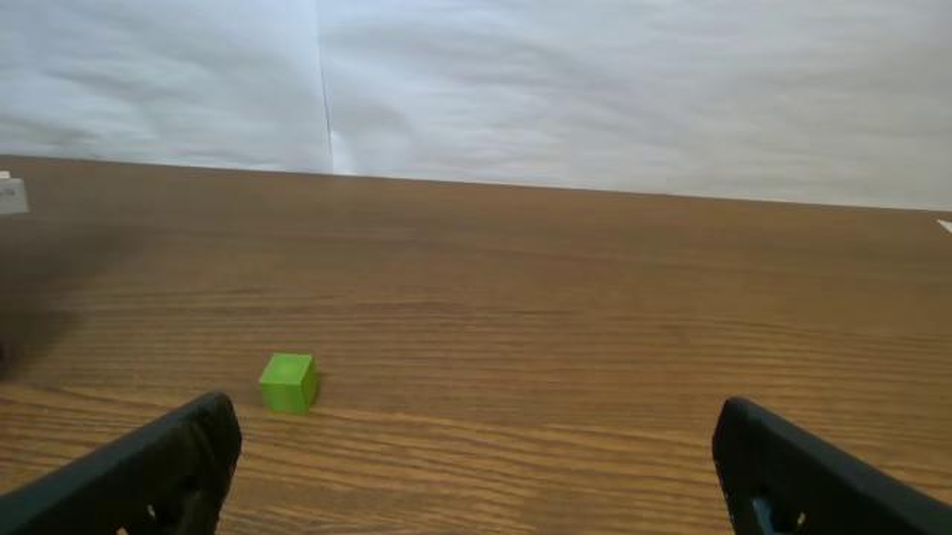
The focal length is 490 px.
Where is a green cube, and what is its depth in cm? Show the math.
Position in the image: (289, 378)
Edge pixels: (288, 354), (288, 412)
Size in pixels = 412 - 354 = 58 px
Actual size: about 3.7 cm
Depth = focal length * actual size / size in pixels = 490 * 3.7 / 58 = 31.3 cm
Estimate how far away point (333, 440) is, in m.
0.296
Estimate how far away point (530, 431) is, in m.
0.309
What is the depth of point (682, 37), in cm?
54.0
